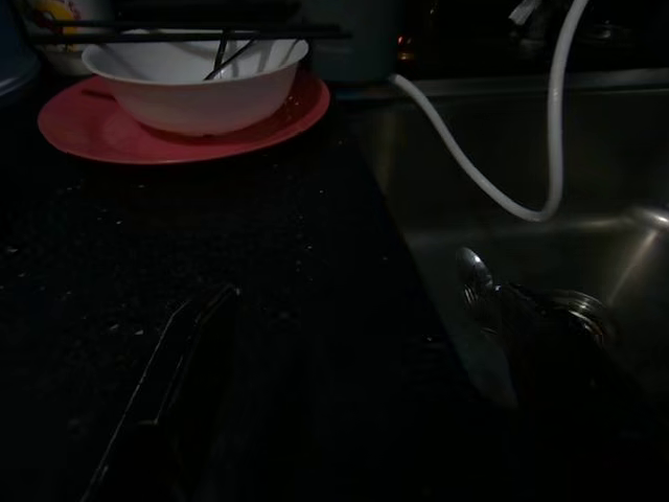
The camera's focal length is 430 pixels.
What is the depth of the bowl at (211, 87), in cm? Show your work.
Real size ≈ 12.1 cm
Edges: (109, 90), (290, 86)
Apparent size = √((290 − 109)² + (90 − 86)²) = 181 px
Depth = focal length × real size / apparent size = 430 × 12.1 / 181 = 28.7 cm
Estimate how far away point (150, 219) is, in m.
0.24
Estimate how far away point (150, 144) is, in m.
0.31
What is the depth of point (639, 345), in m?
0.49
